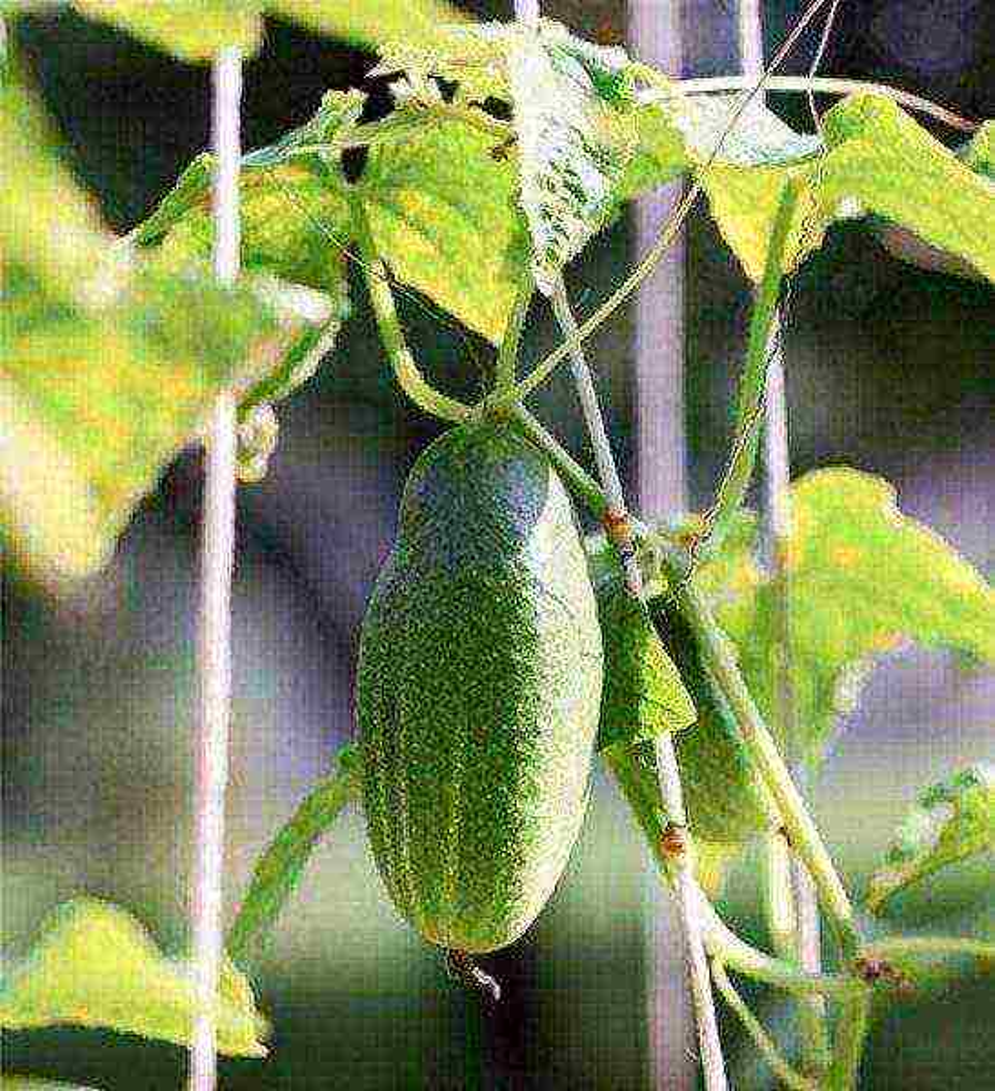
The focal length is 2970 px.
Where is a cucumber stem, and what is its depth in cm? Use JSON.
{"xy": [395, 330], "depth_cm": 77.0}
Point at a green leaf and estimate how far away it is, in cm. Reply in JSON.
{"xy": [566, 146], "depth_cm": 64.4}
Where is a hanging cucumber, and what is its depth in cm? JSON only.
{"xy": [477, 691], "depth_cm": 68.3}
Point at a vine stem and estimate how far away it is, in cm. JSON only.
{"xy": [763, 748], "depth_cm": 77.3}
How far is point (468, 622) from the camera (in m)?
0.69
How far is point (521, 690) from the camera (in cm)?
68.4
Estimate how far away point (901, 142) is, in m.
0.71
